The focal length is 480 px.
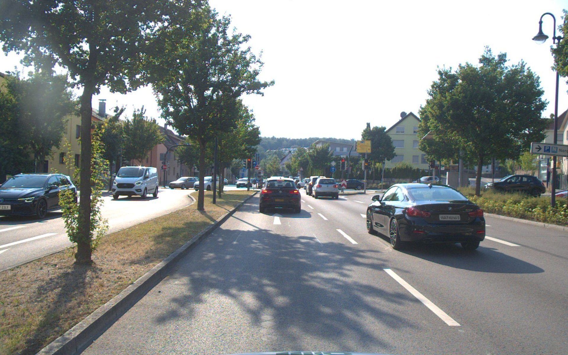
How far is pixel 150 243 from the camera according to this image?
9.66 meters

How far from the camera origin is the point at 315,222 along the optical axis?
52.1 feet

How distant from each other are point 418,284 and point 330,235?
560cm

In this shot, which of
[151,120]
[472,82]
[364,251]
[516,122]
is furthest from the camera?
[151,120]

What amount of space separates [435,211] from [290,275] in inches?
135

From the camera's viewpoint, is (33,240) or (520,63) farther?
(520,63)

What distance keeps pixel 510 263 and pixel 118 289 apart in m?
6.78

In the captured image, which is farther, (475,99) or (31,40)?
(475,99)

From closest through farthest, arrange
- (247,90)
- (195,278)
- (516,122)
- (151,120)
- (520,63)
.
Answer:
(195,278), (247,90), (516,122), (520,63), (151,120)

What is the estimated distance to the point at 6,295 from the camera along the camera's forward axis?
5428 mm

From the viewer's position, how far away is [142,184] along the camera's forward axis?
30.0m

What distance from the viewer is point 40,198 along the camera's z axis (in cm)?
1577

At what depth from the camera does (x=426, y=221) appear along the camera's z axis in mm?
9435

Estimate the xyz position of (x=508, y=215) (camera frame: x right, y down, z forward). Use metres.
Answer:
(8.33, 1.47, 18.10)

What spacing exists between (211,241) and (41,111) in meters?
22.5

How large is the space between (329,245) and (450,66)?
19.5 m

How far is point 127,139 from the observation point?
5254 centimetres

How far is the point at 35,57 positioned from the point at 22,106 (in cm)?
2541

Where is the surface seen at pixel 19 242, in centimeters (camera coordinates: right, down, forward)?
(-600, 144, 1066)

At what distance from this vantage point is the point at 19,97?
2942 cm

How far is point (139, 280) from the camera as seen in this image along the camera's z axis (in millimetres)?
6400

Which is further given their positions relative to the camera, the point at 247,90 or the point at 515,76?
the point at 515,76

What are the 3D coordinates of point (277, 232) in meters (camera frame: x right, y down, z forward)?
(-0.29, 1.51, 12.98)
